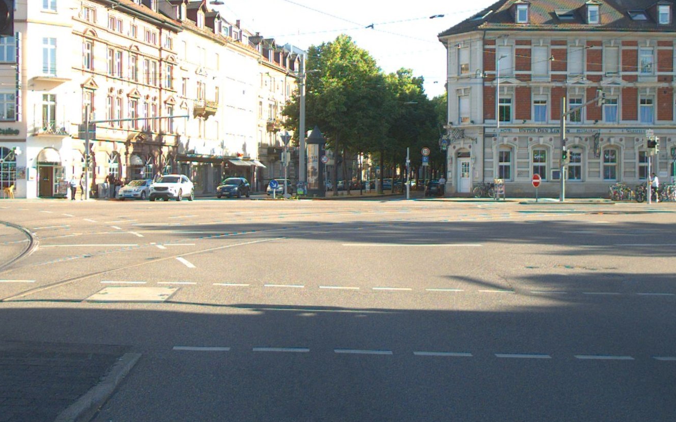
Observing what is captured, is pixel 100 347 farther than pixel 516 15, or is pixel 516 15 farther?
pixel 516 15

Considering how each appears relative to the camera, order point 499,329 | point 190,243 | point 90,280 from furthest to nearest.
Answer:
point 190,243, point 90,280, point 499,329

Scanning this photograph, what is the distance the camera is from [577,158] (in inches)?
2353

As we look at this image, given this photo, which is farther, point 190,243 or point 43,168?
point 43,168

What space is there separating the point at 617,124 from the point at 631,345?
53.8 meters

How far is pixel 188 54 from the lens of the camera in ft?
256

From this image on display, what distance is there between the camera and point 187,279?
435 inches

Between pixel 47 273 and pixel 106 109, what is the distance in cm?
5417

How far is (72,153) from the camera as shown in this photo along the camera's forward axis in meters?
58.2

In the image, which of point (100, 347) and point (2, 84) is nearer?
point (100, 347)

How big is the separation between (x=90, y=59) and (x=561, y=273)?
178 feet

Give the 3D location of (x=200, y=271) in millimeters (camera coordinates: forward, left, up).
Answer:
(11956, 1988, -837)

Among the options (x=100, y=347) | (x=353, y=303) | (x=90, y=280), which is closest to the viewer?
(x=100, y=347)

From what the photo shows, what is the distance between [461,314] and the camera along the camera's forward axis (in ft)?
29.7

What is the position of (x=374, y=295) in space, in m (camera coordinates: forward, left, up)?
(10.25, -0.44, -0.99)

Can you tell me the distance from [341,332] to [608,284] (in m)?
5.33

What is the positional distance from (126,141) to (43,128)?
10.2 metres

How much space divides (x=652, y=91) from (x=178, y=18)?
136 ft

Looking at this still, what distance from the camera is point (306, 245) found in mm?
16562

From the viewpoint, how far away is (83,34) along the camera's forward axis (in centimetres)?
5910

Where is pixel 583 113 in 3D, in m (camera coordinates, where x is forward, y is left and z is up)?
(58.49, -17.24, 6.54)

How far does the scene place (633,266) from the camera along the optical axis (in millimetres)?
13838

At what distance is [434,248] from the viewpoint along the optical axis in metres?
16.3
